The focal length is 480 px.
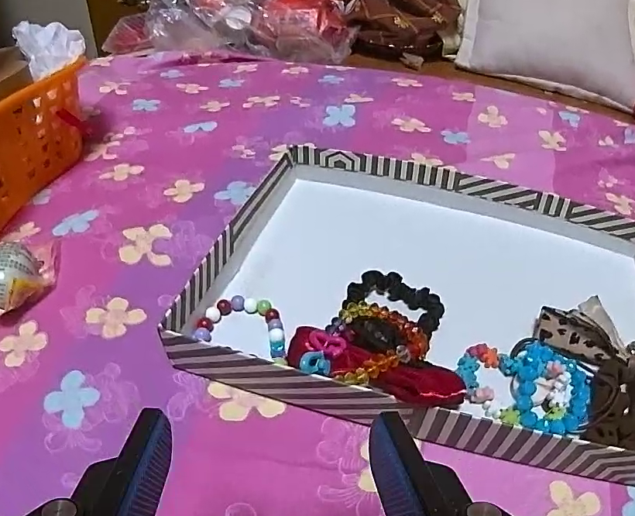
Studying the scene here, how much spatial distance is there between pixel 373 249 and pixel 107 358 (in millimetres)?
204

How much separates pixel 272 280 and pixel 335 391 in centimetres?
12.0

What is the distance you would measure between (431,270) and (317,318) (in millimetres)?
95

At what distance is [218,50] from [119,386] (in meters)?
0.67

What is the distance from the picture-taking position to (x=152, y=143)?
50.6cm

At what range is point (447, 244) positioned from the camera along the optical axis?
36.3 centimetres

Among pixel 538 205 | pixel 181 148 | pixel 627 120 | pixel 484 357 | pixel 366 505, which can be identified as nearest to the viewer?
pixel 366 505

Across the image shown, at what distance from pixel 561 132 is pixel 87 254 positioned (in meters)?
0.55

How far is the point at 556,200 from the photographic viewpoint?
359mm

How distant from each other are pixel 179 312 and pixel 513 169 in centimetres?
34.9

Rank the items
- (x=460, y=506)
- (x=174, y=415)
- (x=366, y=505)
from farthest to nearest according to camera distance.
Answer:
(x=174, y=415)
(x=366, y=505)
(x=460, y=506)

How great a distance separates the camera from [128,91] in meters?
0.60

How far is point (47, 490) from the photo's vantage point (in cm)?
20.5

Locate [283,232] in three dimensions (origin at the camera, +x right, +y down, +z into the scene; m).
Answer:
(-0.027, -0.020, 0.371)

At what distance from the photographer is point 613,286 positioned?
332mm

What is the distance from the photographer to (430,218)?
0.39 meters

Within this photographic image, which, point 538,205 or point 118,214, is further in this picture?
point 118,214

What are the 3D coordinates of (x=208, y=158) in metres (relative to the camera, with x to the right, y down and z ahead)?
(-0.110, -0.104, 0.478)

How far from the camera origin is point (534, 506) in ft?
0.68

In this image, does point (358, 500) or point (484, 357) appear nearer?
point (358, 500)

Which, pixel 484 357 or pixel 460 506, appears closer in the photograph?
pixel 460 506

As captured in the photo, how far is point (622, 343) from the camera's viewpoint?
0.27m

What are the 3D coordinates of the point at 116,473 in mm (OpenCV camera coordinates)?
(-40, 43, 82)
